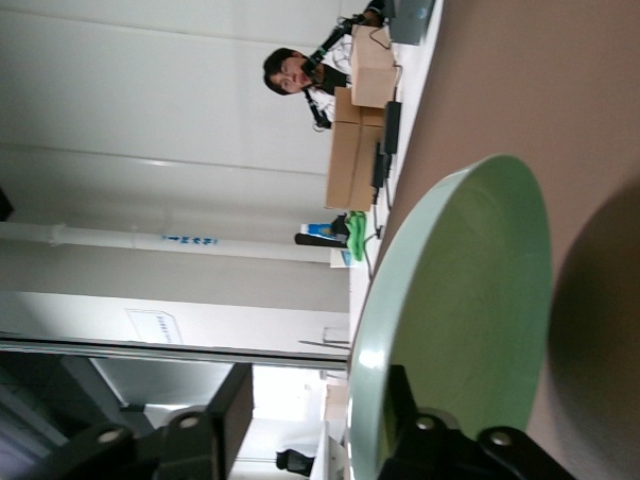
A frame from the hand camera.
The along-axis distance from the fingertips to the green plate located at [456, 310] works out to 4.5 centimetres.
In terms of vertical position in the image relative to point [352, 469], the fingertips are further up.
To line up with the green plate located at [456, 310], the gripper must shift right.
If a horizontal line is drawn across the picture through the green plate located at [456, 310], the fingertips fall below it.
